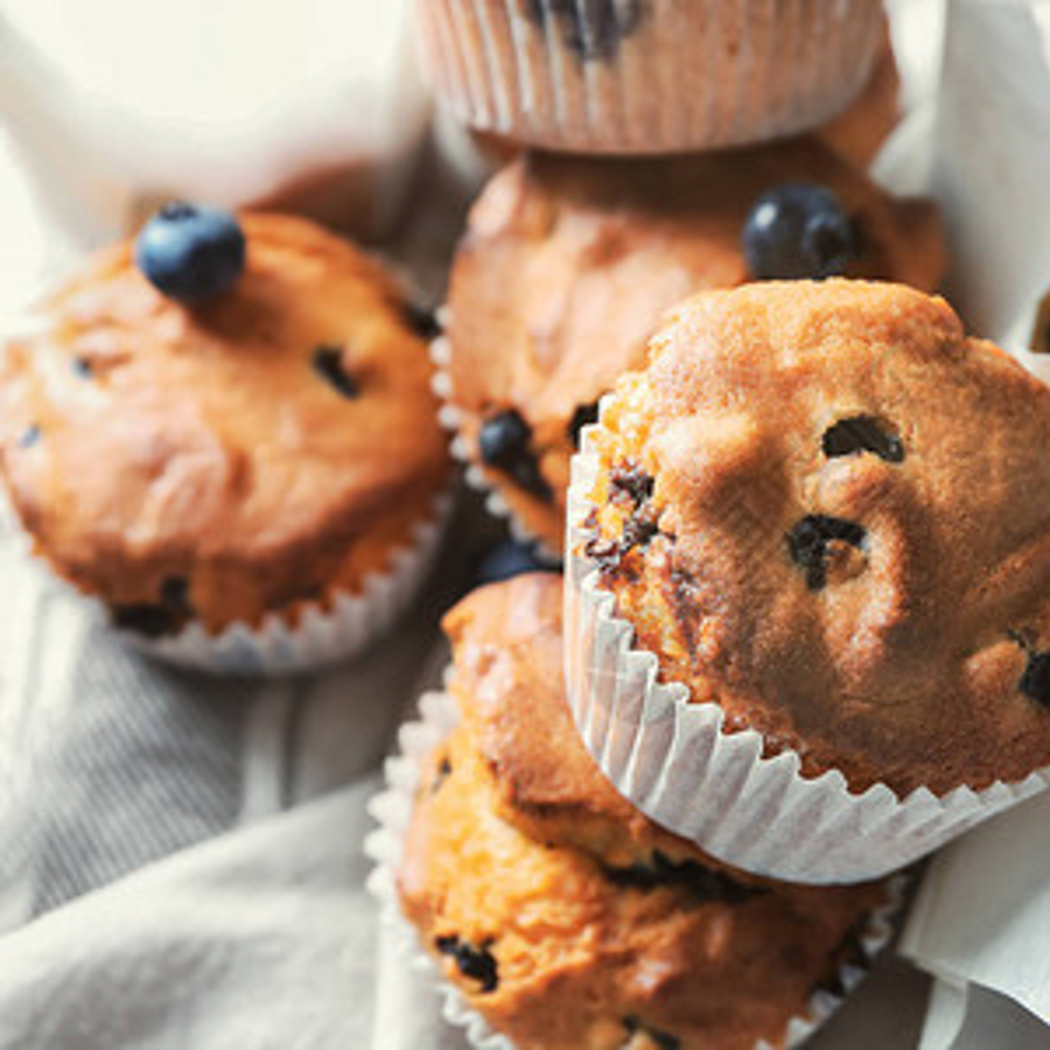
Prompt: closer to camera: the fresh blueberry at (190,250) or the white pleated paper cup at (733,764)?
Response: the white pleated paper cup

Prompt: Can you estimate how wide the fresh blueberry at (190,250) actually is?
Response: 0.6 inches

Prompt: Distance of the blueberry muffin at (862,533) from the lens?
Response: 10.8 inches

